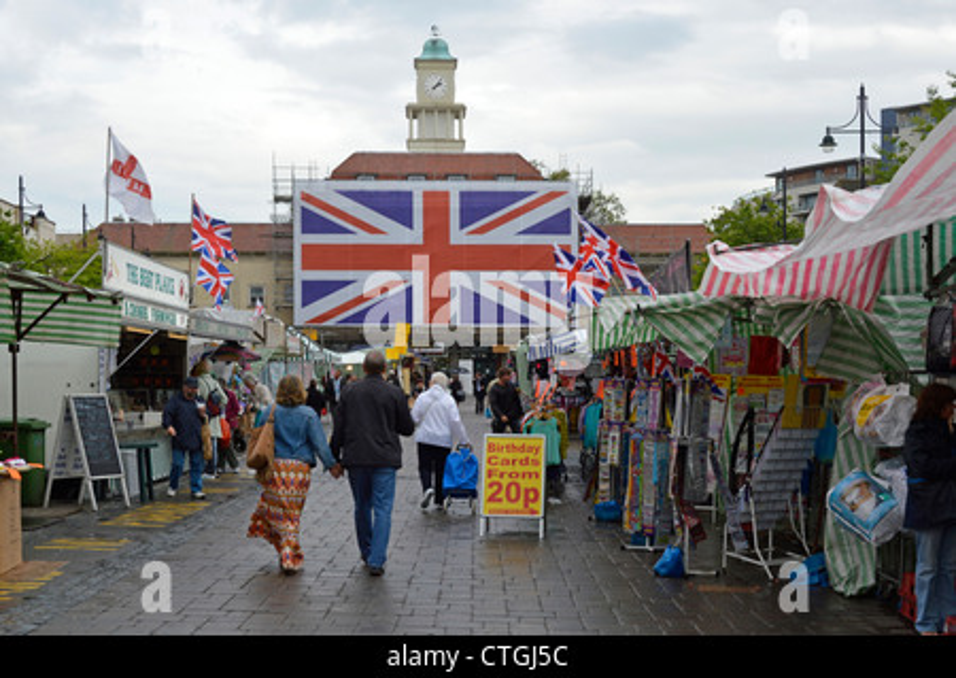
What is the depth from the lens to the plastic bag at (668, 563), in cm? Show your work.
Opposite edges: (670, 545), (670, 578)
Actual size parallel to the image plane ~ 26.4 cm
Size in pixels = 578 - 545 = 33 px
Focal length ~ 990 px
Depth = focal length * actual size / size in pixels = 990 * 26.4 / 33 = 792.0 cm
